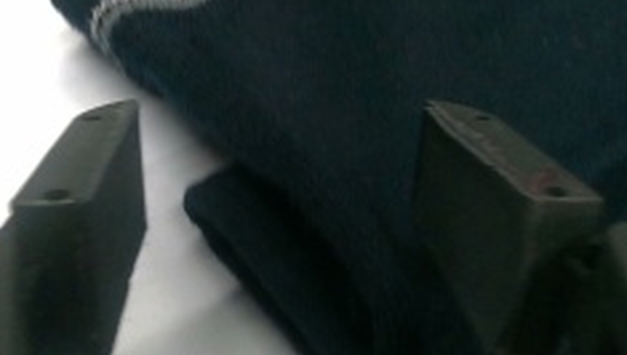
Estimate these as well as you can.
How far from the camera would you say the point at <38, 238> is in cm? 7 cm
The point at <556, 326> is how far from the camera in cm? 9 cm
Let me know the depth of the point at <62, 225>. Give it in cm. 7 cm
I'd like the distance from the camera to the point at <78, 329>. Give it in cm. 8 cm
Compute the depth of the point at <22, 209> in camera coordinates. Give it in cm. 7 cm
